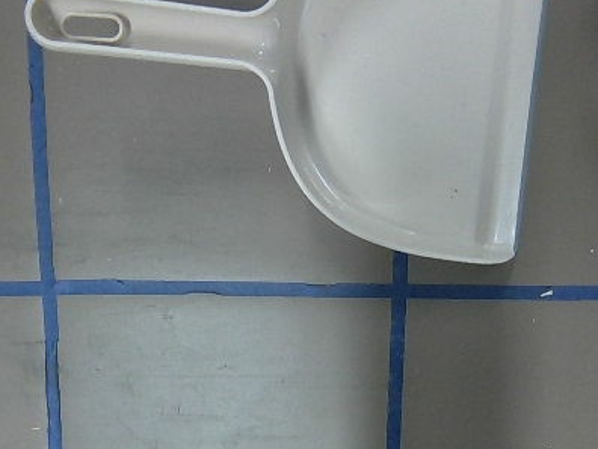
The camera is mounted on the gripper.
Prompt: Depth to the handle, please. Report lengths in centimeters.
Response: approximately 35.8 centimetres

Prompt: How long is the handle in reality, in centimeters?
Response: approximately 12.8 centimetres

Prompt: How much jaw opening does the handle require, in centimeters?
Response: approximately 2.9 centimetres

